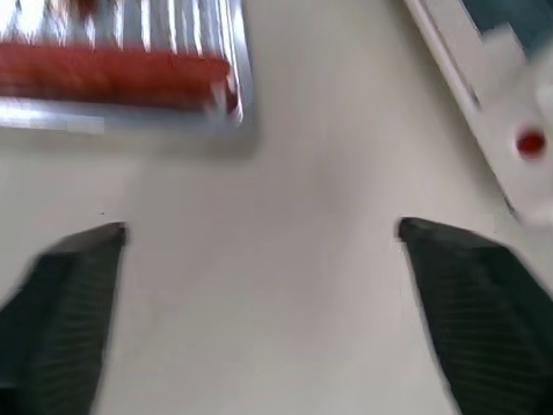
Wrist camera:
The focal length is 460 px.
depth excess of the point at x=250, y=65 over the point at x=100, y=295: 5.6 inches
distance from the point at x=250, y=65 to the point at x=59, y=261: 6.7 inches
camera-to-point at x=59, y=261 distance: 2.7 inches
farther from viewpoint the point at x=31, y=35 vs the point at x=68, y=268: the point at x=31, y=35
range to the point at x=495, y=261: 2.9 inches
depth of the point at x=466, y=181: 9.4 inches
